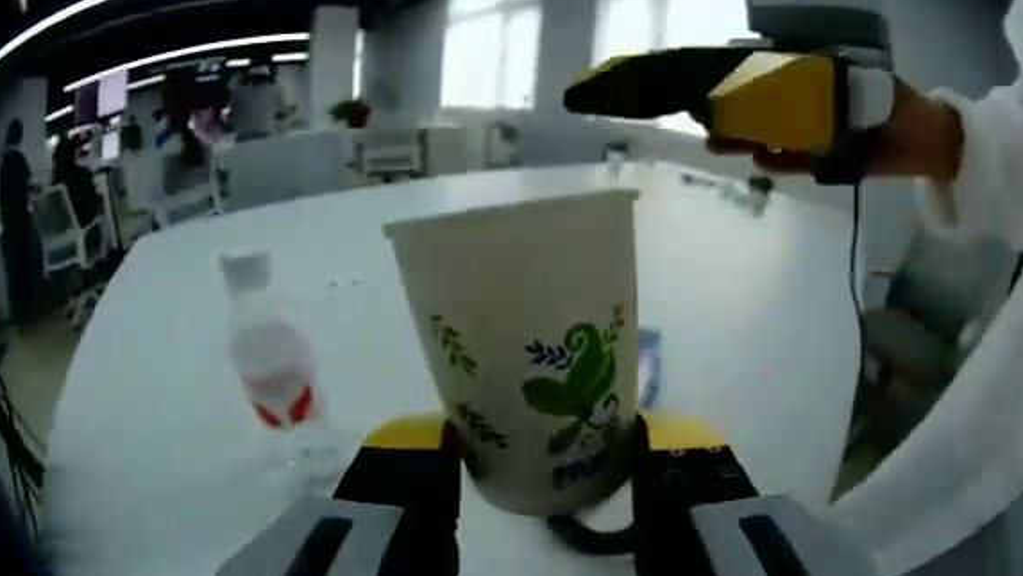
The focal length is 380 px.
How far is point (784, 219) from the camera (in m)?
1.07
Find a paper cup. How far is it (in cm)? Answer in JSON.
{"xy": [521, 292], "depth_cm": 6.9}
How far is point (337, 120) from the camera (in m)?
3.15
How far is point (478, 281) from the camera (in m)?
0.07
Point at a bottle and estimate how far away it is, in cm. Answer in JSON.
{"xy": [270, 355], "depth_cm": 17.8}
